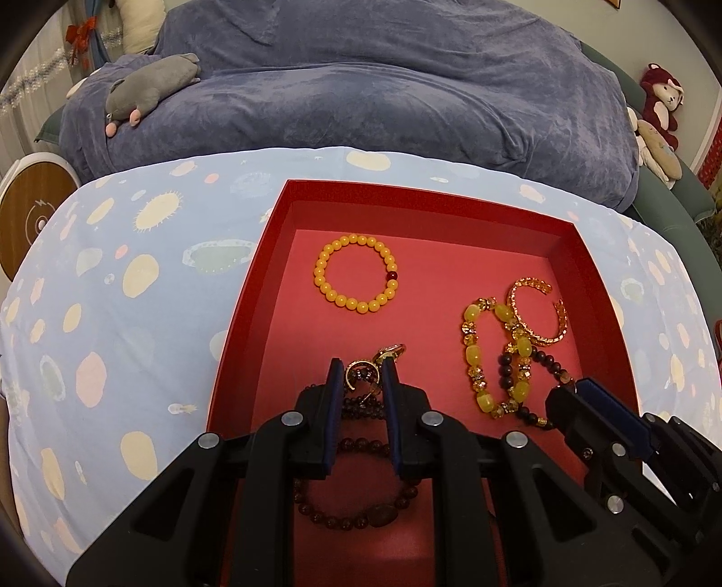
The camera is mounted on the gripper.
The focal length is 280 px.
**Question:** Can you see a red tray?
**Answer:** Yep.

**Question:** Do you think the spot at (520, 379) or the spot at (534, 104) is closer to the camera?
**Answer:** spot at (520, 379)

